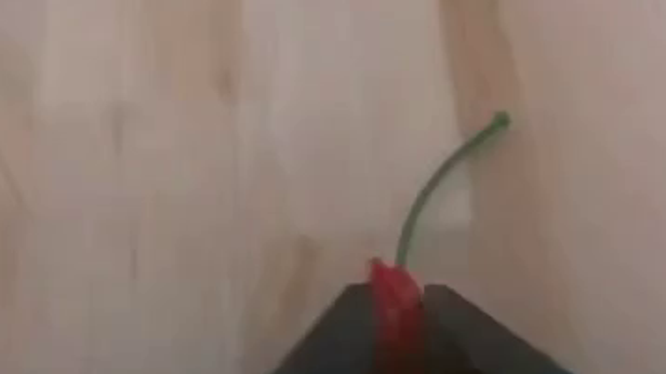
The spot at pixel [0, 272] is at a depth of 122 mm.
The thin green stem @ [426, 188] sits 122 mm from the camera.
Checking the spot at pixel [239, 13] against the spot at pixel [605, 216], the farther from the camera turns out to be the spot at pixel [239, 13].
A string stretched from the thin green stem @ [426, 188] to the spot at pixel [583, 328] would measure 40 mm.
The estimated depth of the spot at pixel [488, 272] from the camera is 115 mm.
